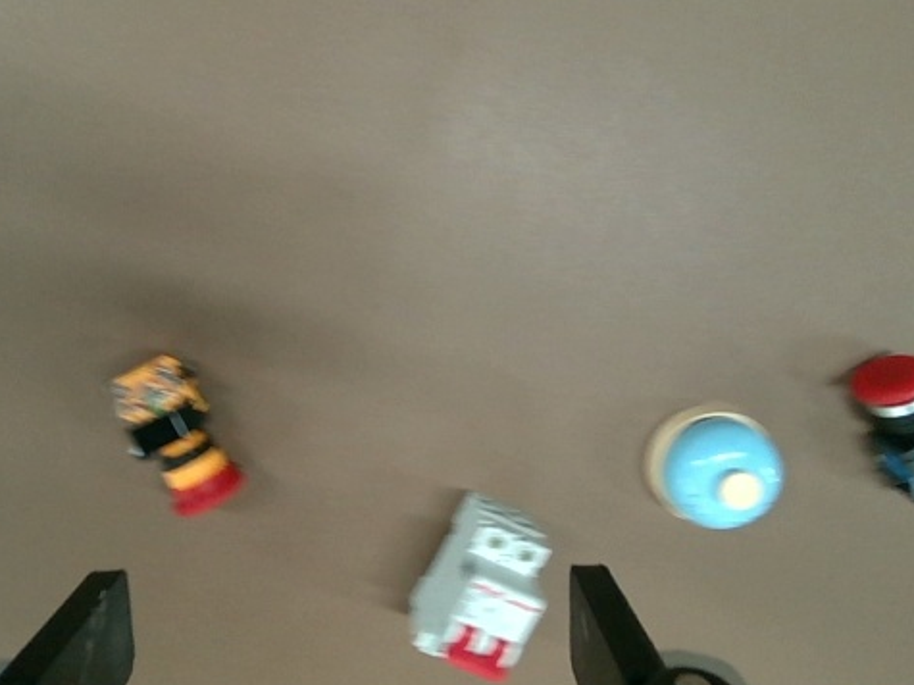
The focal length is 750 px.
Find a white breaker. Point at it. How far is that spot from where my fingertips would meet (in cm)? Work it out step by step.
Where the fingertips would meet: at (349, 580), depth: about 16.4 cm
White breaker: at (487, 587), depth: about 35.0 cm
Ahead = object depth - fingertip depth = 35.0 - 16.4 = 18.6 cm
Right of the fingertips: about 5.3 cm
Down from the fingertips: about 7.2 cm
Total distance = sqrt(ahead^2 + right^2 + down^2) = sqrt(18.6^2 + 5.3^2 + 7.2^2) = 20.6 cm
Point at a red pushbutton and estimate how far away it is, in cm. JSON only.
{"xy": [907, 420], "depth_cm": 37.9}
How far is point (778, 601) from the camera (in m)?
0.43
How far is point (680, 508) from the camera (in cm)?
38.7
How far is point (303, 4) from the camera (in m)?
0.35
